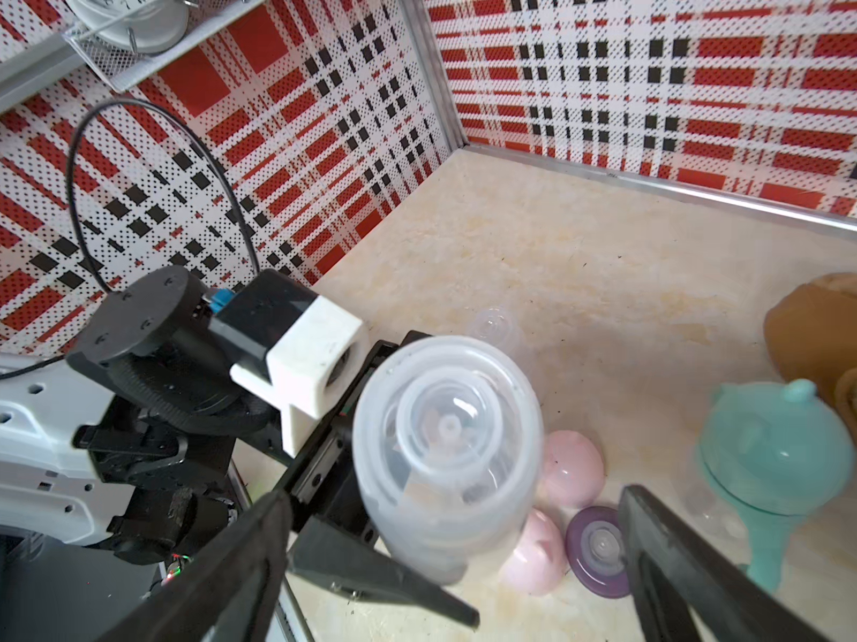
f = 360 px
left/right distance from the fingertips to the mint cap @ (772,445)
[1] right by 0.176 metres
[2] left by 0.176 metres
1
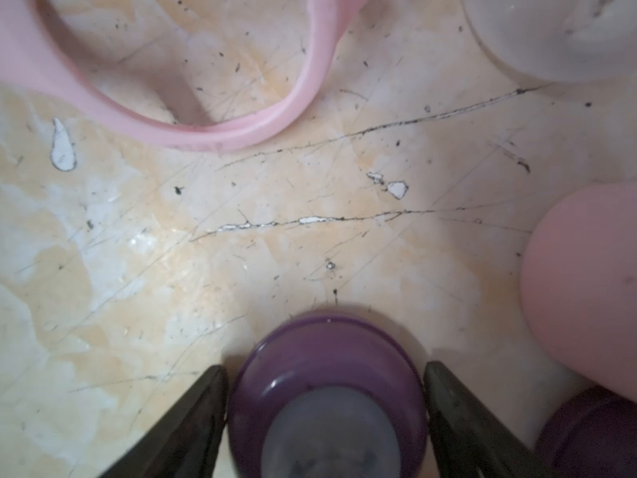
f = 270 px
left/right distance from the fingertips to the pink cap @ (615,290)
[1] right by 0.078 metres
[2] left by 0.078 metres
1
